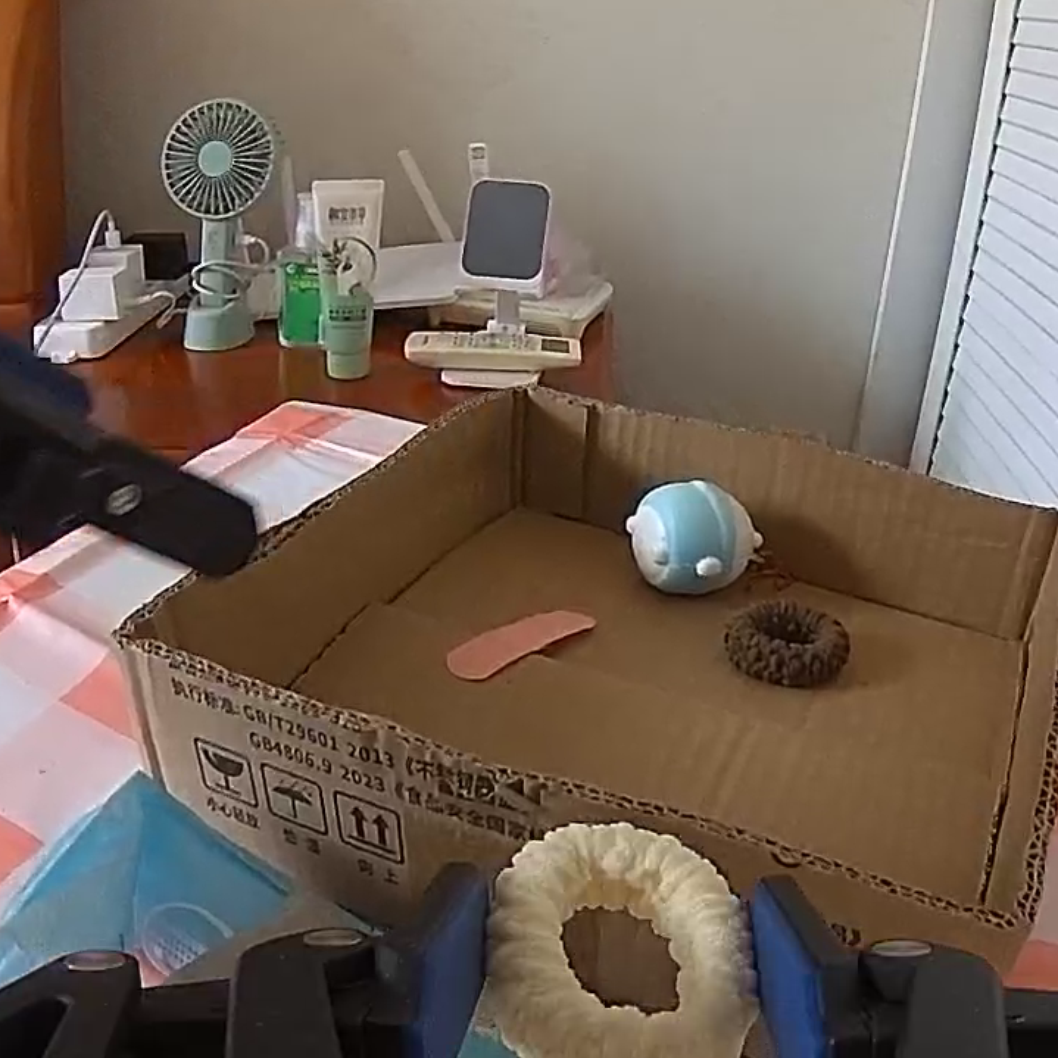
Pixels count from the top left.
**How far away does the box at (302, 704) sit from the point where this was shot, in cm?**
27.0

**Width of the plush ball at (695, 539) please. Report lengths in cm.**
4.8

**Tell me the distance between the wooden nightstand at (171, 399) and the box at (302, 704). Report lengths in cm.**
60.1

**closer one? the plush ball at (695, 539) / the wooden nightstand at (171, 399)**
plush ball

